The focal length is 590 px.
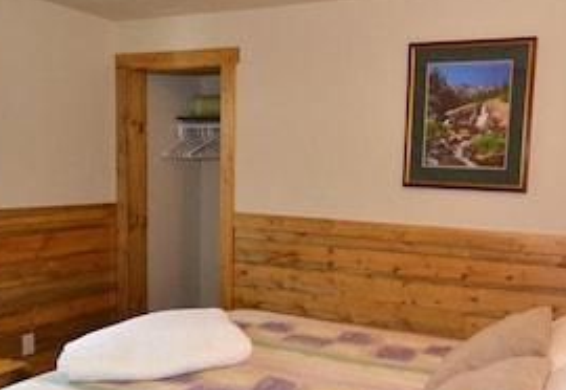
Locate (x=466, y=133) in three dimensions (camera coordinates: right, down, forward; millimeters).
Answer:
(985, -321, 3092)

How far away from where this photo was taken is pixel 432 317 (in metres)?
3.19

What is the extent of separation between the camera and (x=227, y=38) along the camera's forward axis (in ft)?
12.6

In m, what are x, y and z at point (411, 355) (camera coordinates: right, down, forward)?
(0.49, 0.61, 2.14)

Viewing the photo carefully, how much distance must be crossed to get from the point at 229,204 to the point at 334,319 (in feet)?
3.33

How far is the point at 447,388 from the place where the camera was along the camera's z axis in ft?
4.50

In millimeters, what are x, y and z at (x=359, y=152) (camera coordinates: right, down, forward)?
(459, -239, 3433)

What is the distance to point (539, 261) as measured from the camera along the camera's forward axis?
2.89m

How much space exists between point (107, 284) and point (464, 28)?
9.28 ft

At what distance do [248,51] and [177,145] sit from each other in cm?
116

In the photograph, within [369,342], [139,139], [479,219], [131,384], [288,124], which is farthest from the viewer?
[139,139]

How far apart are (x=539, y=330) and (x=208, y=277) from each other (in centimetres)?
376

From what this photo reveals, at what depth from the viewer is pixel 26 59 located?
3.66 m

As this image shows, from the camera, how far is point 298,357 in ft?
7.01

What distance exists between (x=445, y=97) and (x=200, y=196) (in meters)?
2.54

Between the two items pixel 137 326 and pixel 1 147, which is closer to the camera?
pixel 137 326

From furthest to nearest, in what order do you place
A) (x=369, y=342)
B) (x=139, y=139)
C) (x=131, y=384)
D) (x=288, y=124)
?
(x=139, y=139) > (x=288, y=124) > (x=369, y=342) > (x=131, y=384)

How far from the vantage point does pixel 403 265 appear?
3.28 meters

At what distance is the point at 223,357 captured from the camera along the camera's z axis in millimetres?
2048

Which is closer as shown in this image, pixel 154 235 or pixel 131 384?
pixel 131 384

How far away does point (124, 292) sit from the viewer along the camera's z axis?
4.22m

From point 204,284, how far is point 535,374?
159 inches

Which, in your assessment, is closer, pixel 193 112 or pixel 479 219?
pixel 479 219
